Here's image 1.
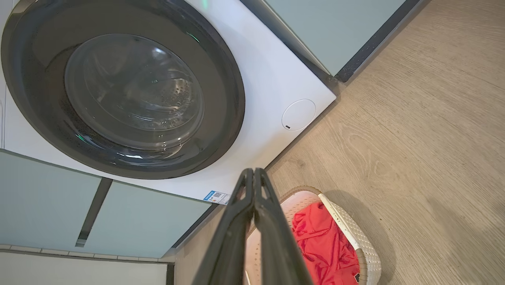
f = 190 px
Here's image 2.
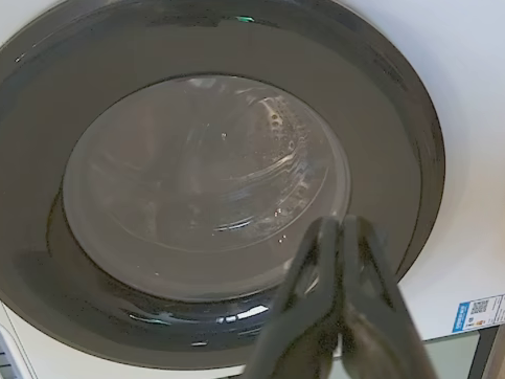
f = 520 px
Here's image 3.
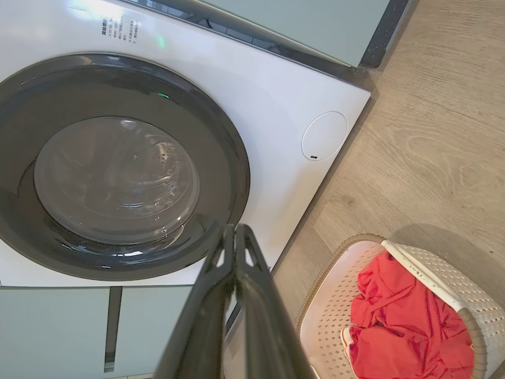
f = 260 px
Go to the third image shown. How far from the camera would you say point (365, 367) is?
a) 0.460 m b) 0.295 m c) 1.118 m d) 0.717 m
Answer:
a) 0.460 m
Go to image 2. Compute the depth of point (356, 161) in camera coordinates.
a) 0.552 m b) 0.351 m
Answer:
a) 0.552 m
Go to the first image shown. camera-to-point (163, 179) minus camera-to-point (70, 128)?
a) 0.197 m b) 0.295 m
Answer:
a) 0.197 m
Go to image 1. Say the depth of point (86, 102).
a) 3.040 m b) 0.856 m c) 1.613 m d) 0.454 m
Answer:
d) 0.454 m
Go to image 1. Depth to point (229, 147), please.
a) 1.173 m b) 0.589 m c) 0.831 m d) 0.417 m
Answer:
b) 0.589 m
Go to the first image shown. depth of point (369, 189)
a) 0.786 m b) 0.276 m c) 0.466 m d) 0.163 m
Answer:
c) 0.466 m
